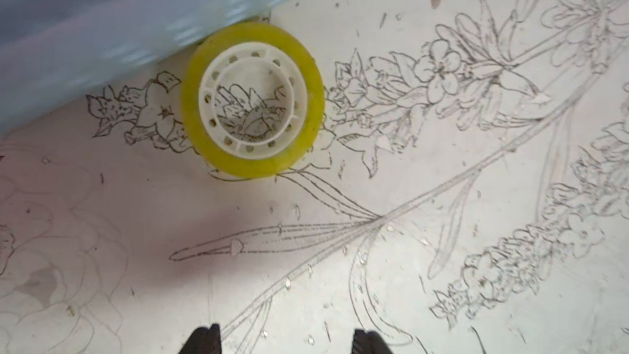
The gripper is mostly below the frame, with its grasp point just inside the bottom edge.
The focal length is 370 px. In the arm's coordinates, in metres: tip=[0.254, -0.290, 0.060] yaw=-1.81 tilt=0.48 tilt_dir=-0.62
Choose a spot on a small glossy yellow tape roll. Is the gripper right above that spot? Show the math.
Small glossy yellow tape roll: pixel (248, 31)
Where the gripper would land: (265, 276)
Offset right in the picture ≈ -0.006 m
Offset up in the picture ≈ 0.086 m
Picture right, in the arm's axes = (cos(yaw), sin(yaw)) = (cos(-1.81), sin(-1.81)) = (-0.237, -0.972)
Picture up, in the arm's axes = (-sin(yaw), cos(yaw)) = (0.972, -0.237)
Move = offset right × picture right + offset up × picture up = -0.006 × (-0.237, -0.972) + 0.086 × (0.972, -0.237) = (0.085, -0.015) m
Goal = tip + move = (0.254, -0.290) + (0.085, -0.015) = (0.339, -0.305) m
Distance to move = √(0.085² + (-0.015)²) = 0.086 m
Lined up (within 0.02 m)? 0.086 ≥ 0.02, so no
